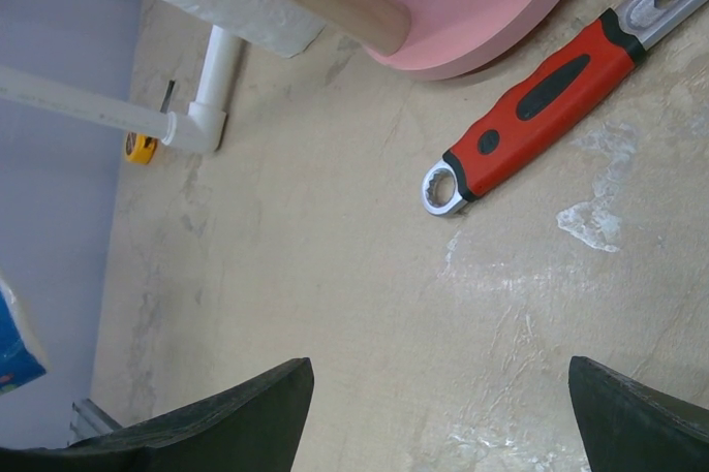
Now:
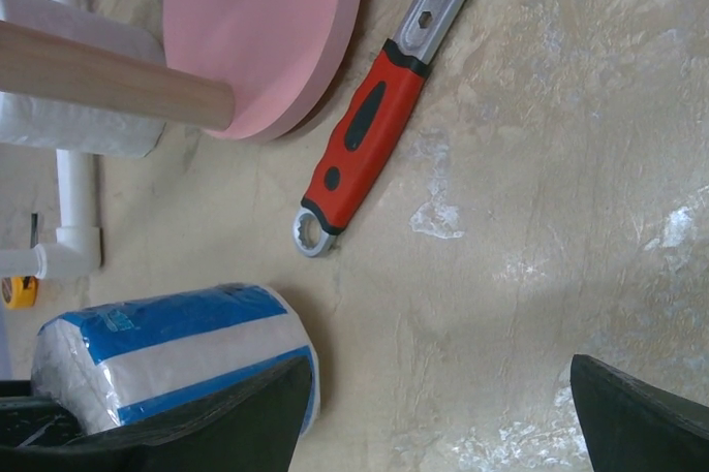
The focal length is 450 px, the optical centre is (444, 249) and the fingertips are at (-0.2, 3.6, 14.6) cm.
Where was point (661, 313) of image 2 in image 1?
out of view
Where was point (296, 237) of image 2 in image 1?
[423, 188]
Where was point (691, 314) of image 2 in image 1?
out of view
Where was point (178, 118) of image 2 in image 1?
[349, 29]
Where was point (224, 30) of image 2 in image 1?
out of view
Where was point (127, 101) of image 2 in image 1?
out of view
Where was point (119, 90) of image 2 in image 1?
out of view
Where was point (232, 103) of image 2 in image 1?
[406, 30]
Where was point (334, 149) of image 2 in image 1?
[502, 111]
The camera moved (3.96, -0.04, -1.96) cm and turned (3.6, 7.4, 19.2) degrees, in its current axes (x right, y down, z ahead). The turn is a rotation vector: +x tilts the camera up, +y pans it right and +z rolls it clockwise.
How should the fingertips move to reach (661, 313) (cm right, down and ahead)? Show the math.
Match in image 1: out of view, so can't triangulate
Depth ≈ 17.9 cm
Right of the camera = (x − centre x) × depth / focal length = (661 − 444) × 17.9 / 450 = 8.6 cm
Down from the camera = (y − centre y) × depth / focal length = (313 − 249) × 17.9 / 450 = 2.5 cm
Offset = (right, down, depth) − fingertips = (8.6, 2.5, 17.9) − (-0.2, 3.6, 14.6) = (8.8, -1.1, 3.3) cm
Between the fingers? no
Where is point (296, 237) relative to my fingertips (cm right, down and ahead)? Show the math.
Match in image 1: (423, 188)
Lens distortion: small
With the camera's turn undone = (423, 188) rotated by (-3.6, -7.4, -19.2) degrees = (351, 235)
Shift in x = 351 − 296 = 55 px
Pixels from centre = 351 − 444 = -93 px
Depth = (focal length × move right − pixels from centre × move ahead) / shift = (450 × 3.96 − (-93) × (-1.96)) / 55 = (1782 − 182.28) / 55 = 1599.72 / 55 = 29.1 cm
Right of the camera = (x − centre x) × depth / focal length = (296 − 444) × 29.1 / 450 = -9.6 cm
Down from the camera = (y − centre y) × depth / focal length = (237 − 249) × 29.1 / 450 = -0.8 cm
Offset = (right, down, depth) − fingertips = (-9.6, -0.8, 29.1) − (-0.2, 3.6, 14.6) = (-9.4, -4.4, 14.5) cm
Between the fingers? no
